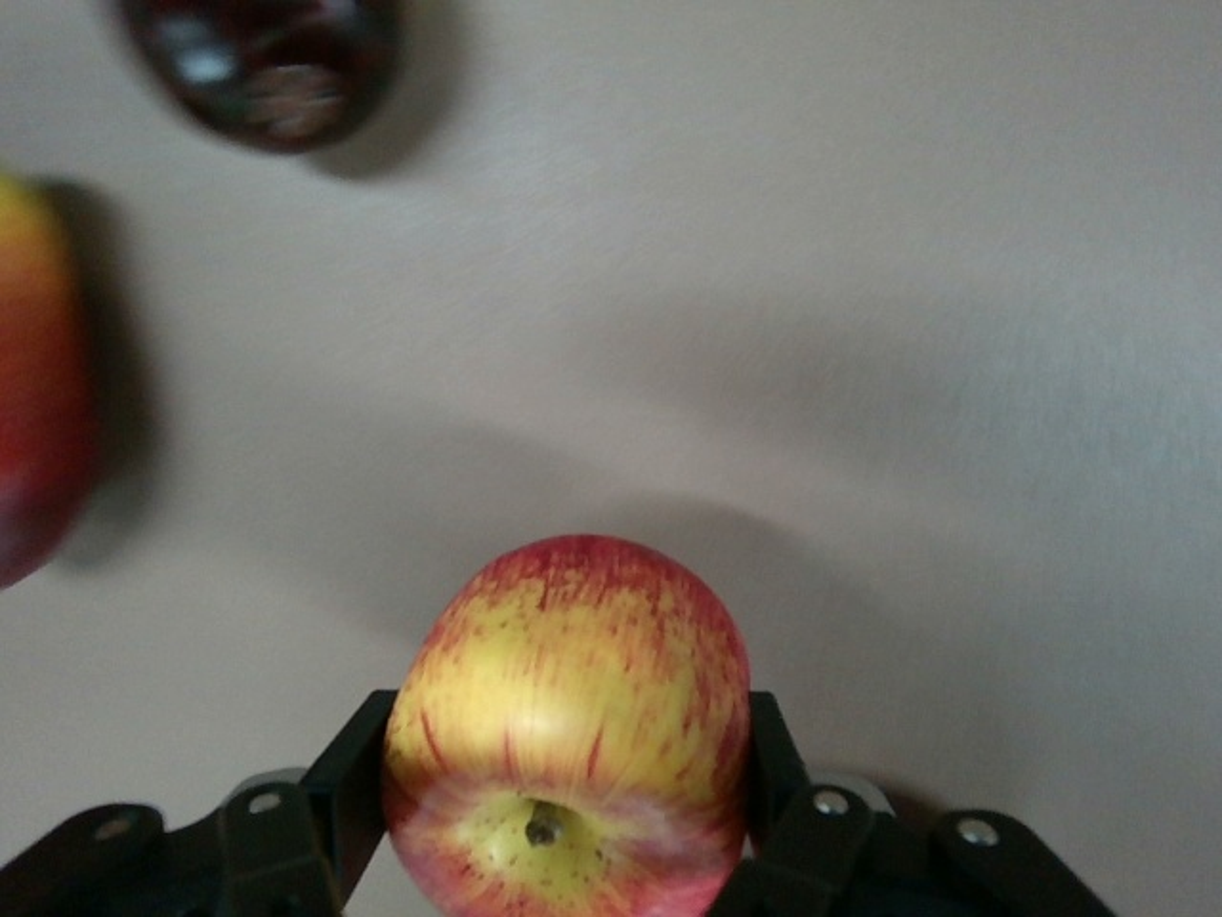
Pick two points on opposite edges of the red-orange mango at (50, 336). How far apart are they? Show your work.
Physical size: about 9.5 cm
Endpoints: (50, 207), (50, 553)
Size in pixels = 553 - 207 = 346 px
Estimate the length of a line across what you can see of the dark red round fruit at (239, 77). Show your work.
Physical size: about 5.0 cm
Endpoints: (155, 77), (394, 77)
Size in pixels = 394 - 155 = 239 px
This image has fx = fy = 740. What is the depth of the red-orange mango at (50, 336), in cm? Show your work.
Distance from the camera = focal length * physical size / size in pixels = 740 * 9.5 / 346 = 20.3 cm
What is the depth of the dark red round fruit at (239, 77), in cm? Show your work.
Distance from the camera = focal length * physical size / size in pixels = 740 * 5.0 / 239 = 15.5 cm
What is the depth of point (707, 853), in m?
0.126
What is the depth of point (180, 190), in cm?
21.1
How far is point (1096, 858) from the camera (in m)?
0.233
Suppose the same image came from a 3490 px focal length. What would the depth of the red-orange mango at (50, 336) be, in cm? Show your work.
Distance from the camera = focal length * physical size / size in pixels = 3490 * 9.5 / 346 = 95.8 cm
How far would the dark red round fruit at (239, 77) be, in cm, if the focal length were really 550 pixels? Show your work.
Distance from the camera = focal length * physical size / size in pixels = 550 * 5.0 / 239 = 11.5 cm
